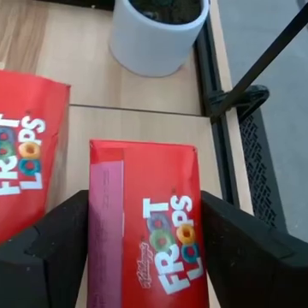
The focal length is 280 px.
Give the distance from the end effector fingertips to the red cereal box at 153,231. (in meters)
0.022
